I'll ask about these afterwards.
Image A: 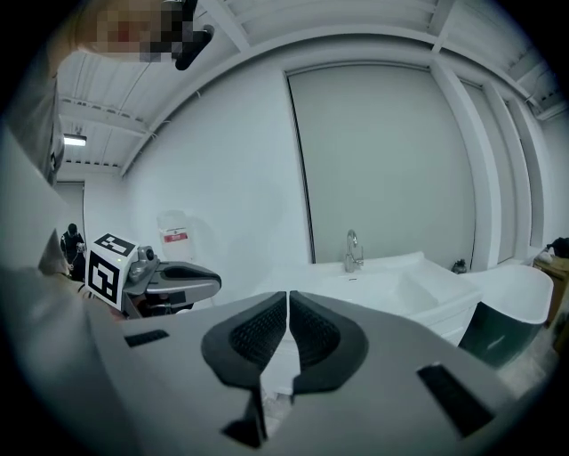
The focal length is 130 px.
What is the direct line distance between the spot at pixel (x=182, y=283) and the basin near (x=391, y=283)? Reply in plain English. Roughly 0.892 m.
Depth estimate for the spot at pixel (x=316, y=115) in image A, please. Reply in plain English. That's 0.871 m.
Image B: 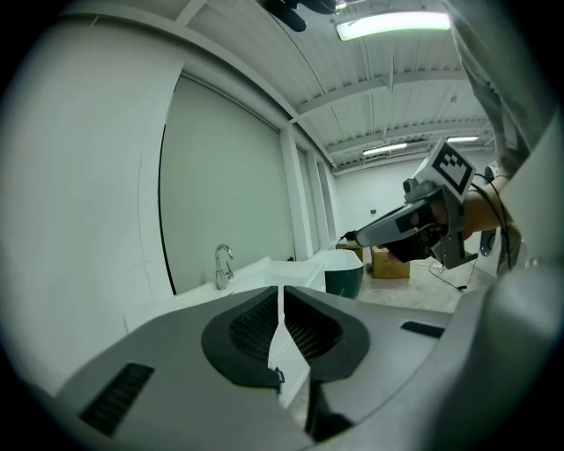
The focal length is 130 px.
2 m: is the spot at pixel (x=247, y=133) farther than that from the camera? no
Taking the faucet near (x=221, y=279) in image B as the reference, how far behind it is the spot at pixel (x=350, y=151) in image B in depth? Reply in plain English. Roughly 2.624 m farther from the camera.
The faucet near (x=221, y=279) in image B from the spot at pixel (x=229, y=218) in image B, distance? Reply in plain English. I'd say 0.510 m.
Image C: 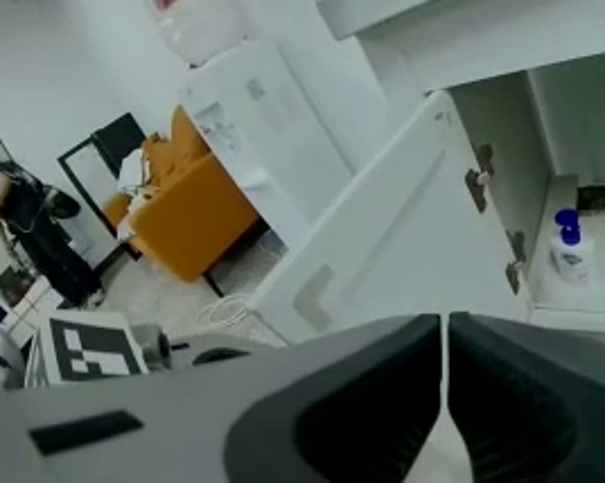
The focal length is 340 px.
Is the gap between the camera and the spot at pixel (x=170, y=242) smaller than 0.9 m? no
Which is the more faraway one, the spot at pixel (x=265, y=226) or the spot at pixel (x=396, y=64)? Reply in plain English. The spot at pixel (x=265, y=226), I'd say.
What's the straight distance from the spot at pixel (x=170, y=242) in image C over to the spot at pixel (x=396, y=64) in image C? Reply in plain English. That's roughly 1.596 m.
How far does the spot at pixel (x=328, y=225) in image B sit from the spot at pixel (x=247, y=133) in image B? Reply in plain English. It's about 2.842 m.
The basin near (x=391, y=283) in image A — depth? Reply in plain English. Around 0.606 m.
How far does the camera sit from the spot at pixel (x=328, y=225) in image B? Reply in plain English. Close to 3.394 m.
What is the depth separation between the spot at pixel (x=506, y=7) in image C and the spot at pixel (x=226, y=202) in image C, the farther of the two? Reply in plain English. Just about 1.567 m.
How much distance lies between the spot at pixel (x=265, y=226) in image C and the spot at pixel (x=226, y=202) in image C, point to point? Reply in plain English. Estimated: 0.285 m.
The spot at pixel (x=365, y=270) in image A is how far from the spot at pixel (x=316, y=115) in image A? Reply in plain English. approx 1.167 m
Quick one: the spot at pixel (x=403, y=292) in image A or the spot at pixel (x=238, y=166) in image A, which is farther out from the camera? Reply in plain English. The spot at pixel (x=238, y=166) in image A is further.
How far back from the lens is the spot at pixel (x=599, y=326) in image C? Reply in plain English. That's 0.443 m.
